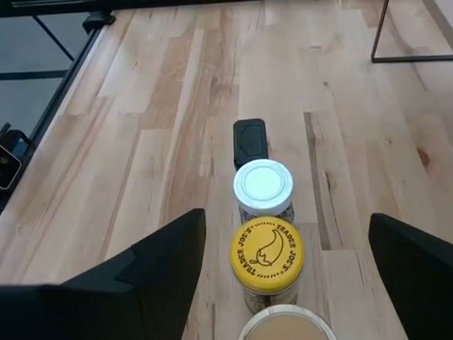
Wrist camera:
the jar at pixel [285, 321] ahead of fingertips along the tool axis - 0.033 m
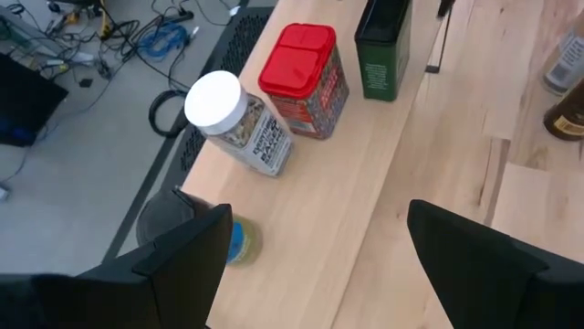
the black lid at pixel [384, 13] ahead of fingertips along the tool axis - 0.148 m
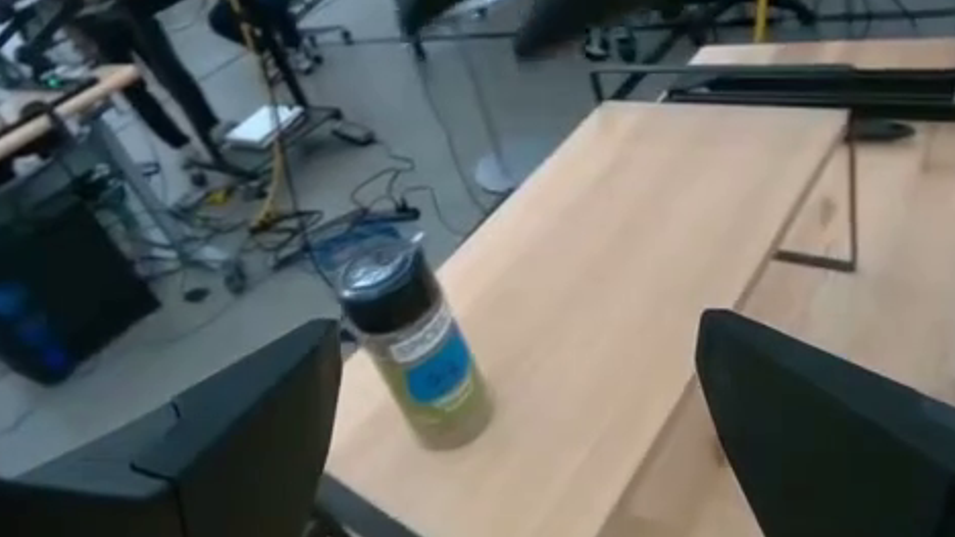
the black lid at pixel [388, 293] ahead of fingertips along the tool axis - 0.166 m
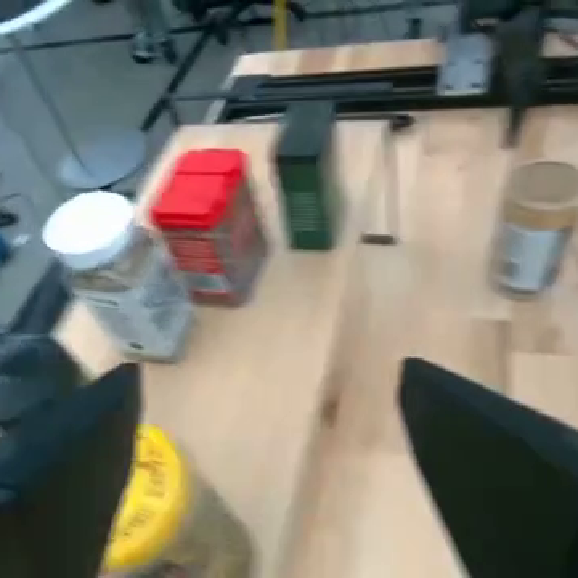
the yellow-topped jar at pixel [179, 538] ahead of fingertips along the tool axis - 0.035 m
